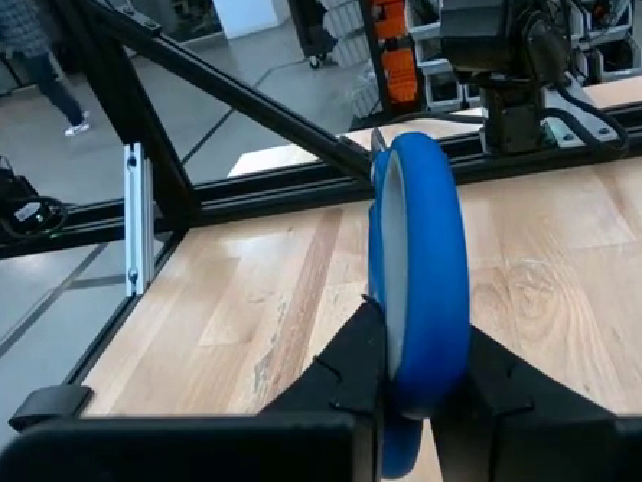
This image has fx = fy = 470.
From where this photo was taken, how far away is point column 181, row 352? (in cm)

36.7 cm

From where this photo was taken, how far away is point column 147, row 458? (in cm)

3.6 cm

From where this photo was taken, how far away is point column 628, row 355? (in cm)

24.6 cm

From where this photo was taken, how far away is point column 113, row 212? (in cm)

59.4 cm

